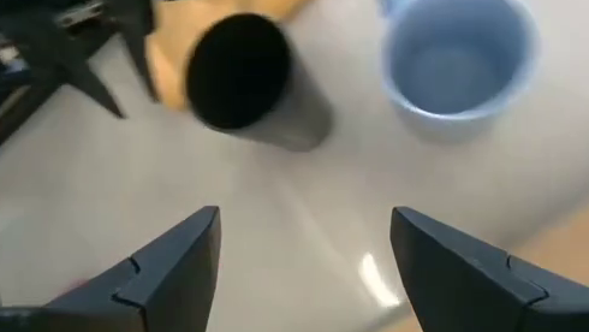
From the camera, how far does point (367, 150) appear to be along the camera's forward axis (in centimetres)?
34.0

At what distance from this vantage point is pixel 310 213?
0.348 meters

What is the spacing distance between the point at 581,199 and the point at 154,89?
1.040 ft

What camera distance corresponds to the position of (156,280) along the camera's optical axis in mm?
62

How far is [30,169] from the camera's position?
481 mm

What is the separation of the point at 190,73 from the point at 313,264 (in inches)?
7.46

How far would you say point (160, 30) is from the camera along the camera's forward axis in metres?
0.398

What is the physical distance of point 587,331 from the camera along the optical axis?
0.172 ft

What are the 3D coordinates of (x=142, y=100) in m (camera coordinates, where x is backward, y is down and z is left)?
(-0.433, -0.074, 0.172)

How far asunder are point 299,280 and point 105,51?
358 millimetres

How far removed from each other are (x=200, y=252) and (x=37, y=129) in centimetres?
51.8

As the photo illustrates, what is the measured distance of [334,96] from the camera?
1.169 ft

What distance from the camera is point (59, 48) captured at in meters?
0.234

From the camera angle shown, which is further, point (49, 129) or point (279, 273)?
point (49, 129)

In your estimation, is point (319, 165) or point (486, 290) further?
point (319, 165)

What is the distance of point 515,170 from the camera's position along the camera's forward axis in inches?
11.80

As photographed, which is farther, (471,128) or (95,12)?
(471,128)

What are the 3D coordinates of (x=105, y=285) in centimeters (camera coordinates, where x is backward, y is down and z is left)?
(-6.0, 1.9, 3.0)

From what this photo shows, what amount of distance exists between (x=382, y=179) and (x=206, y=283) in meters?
0.265

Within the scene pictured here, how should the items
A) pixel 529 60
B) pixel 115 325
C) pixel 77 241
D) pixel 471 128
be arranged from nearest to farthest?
pixel 115 325, pixel 529 60, pixel 471 128, pixel 77 241

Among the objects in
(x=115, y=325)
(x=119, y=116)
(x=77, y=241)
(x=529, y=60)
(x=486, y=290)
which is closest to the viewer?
(x=115, y=325)

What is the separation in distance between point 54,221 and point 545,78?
0.518m

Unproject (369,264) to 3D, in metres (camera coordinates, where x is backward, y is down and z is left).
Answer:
(-0.326, 0.081, -0.062)
